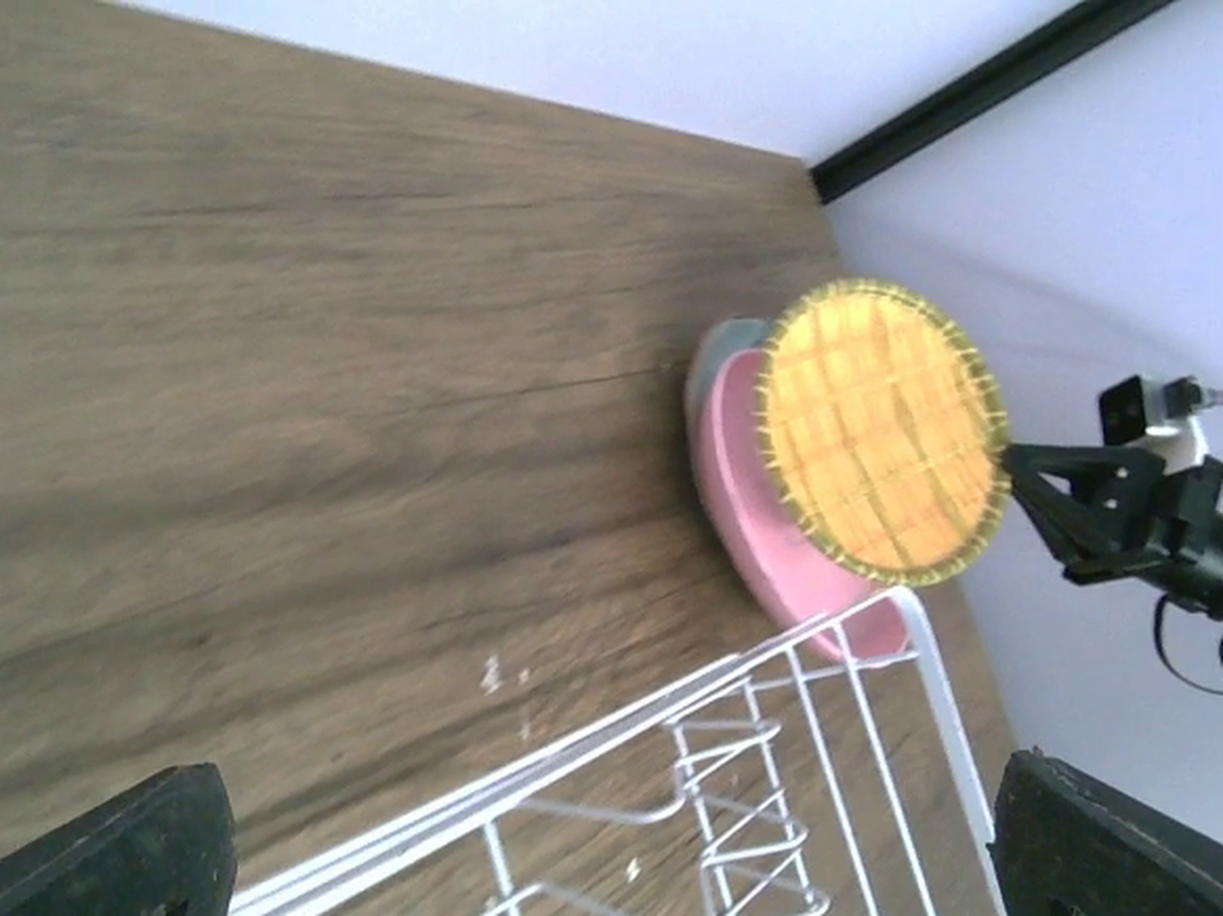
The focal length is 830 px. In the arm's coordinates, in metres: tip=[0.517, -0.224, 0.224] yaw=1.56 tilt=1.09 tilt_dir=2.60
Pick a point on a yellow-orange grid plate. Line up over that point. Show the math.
Yellow-orange grid plate: at (881, 414)
Where the gripper would land: (98, 859)
Offset right in the image ≈ 0.329 m
Offset up in the image ≈ 0.243 m
Image right, in the arm's axes = (cos(yaw), sin(yaw)) = (cos(1.56), sin(1.56)) = (0.011, 1.000)
Image up, in the arm's axes = (-sin(yaw), cos(yaw)) = (-1.000, 0.011)
Move = offset right × image right + offset up × image up = 0.329 × (0.011, 1.000) + 0.243 × (-1.000, 0.011) = (-0.239, 0.332) m
New position = tip + move = (0.517, -0.224) + (-0.239, 0.332) = (0.278, 0.108) m
Length of the move = √((-0.239)² + 0.332²) = 0.409 m
Lined up before the move (within 0.02 m)? 0.409 ≥ 0.02, so no
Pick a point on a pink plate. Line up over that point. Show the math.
Pink plate: at (793, 578)
Where the gripper would land: (98, 859)
Offset right in the image ≈ 0.308 m
Offset up in the image ≈ 0.152 m
Image right, in the arm's axes = (cos(yaw), sin(yaw)) = (cos(1.56), sin(1.56)) = (0.011, 1.000)
Image up, in the arm's axes = (-sin(yaw), cos(yaw)) = (-1.000, 0.011)
Move = offset right × image right + offset up × image up = 0.308 × (0.011, 1.000) + 0.152 × (-1.000, 0.011) = (-0.149, 0.310) m
New position = tip + move = (0.517, -0.224) + (-0.149, 0.310) = (0.368, 0.086) m
Length of the move = √((-0.149)² + 0.310²) = 0.344 m
Lined up before the move (within 0.02 m)? 0.344 ≥ 0.02, so no
